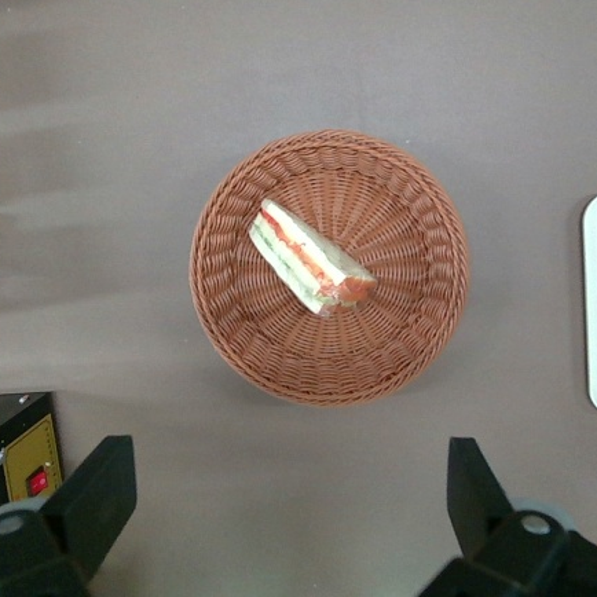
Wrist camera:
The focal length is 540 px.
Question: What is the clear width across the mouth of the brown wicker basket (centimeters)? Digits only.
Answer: 27

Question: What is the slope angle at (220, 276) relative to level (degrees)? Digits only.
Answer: 57

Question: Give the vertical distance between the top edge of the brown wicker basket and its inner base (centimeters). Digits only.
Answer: 5

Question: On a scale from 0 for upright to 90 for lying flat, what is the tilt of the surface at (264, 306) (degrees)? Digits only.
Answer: 88

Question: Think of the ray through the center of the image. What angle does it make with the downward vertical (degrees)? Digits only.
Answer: 12

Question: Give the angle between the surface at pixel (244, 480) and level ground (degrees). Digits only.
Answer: 0

